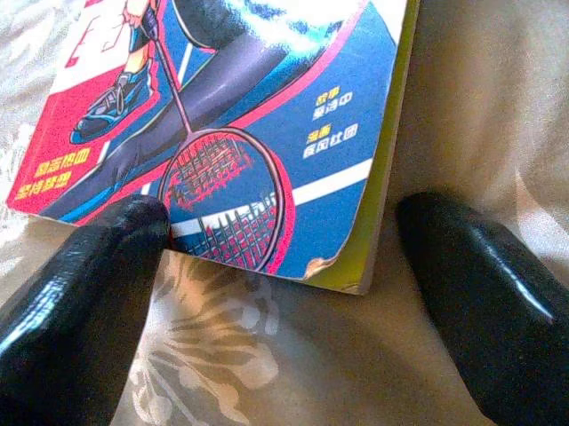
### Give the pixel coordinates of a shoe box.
This image doesn't seem to have a shoe box in it.

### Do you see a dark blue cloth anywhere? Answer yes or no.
No.

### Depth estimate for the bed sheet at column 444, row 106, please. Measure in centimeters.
9.5 centimetres.

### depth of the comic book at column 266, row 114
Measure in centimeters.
9.4 centimetres.

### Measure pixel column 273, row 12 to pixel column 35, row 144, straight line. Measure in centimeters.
11.6 centimetres.

